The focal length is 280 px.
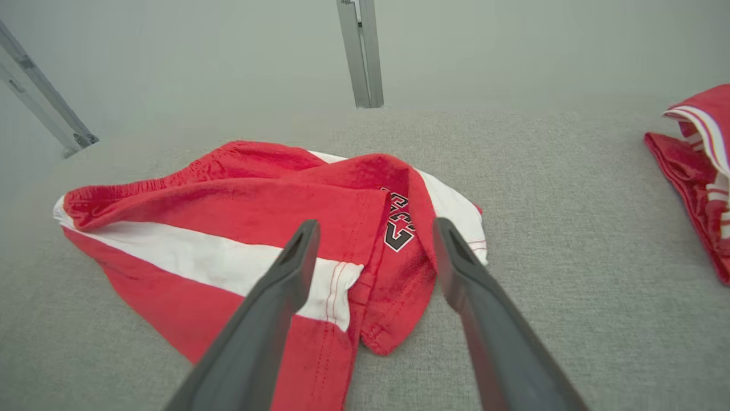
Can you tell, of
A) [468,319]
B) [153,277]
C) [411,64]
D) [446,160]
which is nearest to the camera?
[468,319]

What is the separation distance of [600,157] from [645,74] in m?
0.529

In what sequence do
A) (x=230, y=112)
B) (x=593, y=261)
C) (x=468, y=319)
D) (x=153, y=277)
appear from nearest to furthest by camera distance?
(x=468, y=319)
(x=593, y=261)
(x=153, y=277)
(x=230, y=112)

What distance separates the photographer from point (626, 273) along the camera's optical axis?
0.183m

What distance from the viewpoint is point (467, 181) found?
0.861 ft

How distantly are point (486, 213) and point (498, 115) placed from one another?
0.607ft

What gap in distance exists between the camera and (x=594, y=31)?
53.7 centimetres

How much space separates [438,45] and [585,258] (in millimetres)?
566

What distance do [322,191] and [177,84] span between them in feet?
2.684

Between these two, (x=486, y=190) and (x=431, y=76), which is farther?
(x=431, y=76)

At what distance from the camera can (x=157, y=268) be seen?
0.222 metres

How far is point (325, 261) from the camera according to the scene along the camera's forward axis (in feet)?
0.611

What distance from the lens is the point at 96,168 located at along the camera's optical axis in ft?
1.363

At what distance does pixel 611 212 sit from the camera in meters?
0.218

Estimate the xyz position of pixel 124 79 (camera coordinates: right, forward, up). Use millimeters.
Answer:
(-705, 804, 367)

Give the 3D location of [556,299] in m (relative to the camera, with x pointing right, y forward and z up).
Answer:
(0.124, 0.178, -0.061)

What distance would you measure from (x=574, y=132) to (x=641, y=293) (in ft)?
0.643

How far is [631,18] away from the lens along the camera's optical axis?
0.510 m

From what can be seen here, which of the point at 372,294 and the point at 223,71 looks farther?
the point at 223,71

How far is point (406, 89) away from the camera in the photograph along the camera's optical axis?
27.17 inches

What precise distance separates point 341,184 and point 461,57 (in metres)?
0.542

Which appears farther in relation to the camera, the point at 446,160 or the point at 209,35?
the point at 209,35

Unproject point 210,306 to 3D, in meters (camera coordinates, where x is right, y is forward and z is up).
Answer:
(-0.105, 0.193, -0.071)
